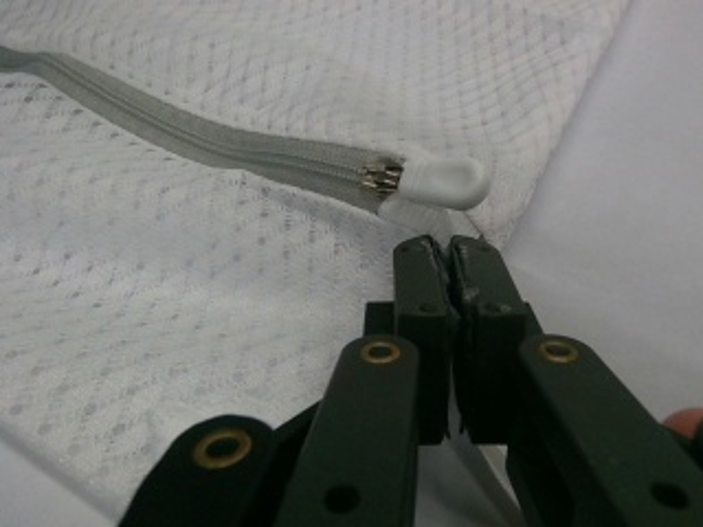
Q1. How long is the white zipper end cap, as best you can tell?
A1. 1.9 centimetres

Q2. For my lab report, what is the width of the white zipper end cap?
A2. 1.0 centimetres

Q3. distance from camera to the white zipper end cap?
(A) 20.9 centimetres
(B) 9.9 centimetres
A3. (B) 9.9 centimetres

